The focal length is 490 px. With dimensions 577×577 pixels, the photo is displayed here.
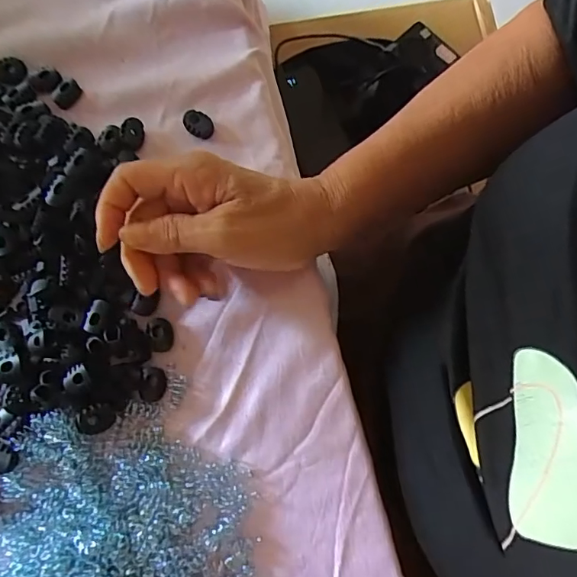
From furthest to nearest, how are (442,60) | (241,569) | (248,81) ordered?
(442,60), (248,81), (241,569)

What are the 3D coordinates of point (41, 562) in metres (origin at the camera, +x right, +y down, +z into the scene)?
(-0.143, 0.158, 0.280)

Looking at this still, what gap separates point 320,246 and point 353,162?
0.181 ft

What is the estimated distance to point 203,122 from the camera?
34.8 cm

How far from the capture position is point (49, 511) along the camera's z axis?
0.289 meters

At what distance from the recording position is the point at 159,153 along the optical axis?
34.8 centimetres

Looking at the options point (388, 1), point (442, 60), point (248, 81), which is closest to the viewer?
point (248, 81)

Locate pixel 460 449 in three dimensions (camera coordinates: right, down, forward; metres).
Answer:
(0.090, 0.084, 0.254)

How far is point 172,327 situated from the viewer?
1.060 feet

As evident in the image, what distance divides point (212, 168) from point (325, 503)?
0.212 metres

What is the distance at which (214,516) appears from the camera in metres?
0.293

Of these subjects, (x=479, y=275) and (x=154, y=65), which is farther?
(x=154, y=65)

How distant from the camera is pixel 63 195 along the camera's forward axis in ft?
1.048

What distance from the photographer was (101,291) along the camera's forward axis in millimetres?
323

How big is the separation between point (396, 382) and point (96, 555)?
208mm

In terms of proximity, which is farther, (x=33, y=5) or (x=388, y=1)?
(x=388, y=1)

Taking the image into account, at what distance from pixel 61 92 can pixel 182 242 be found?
0.180m

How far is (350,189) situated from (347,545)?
0.702ft

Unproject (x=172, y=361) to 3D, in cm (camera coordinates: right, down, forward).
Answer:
(-7.6, 4.8, 31.8)

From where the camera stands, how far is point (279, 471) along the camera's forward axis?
304 millimetres

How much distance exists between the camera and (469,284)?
0.892 ft

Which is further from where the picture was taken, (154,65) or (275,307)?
(154,65)

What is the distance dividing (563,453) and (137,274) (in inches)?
9.12
